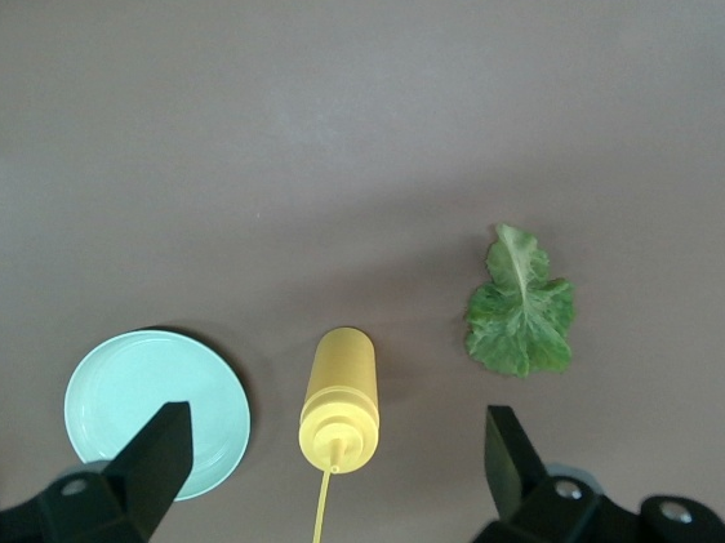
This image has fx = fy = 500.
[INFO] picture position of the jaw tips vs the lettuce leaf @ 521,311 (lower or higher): lower
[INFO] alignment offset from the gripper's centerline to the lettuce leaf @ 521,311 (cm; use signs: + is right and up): +16, -6
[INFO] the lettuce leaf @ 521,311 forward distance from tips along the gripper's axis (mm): 347
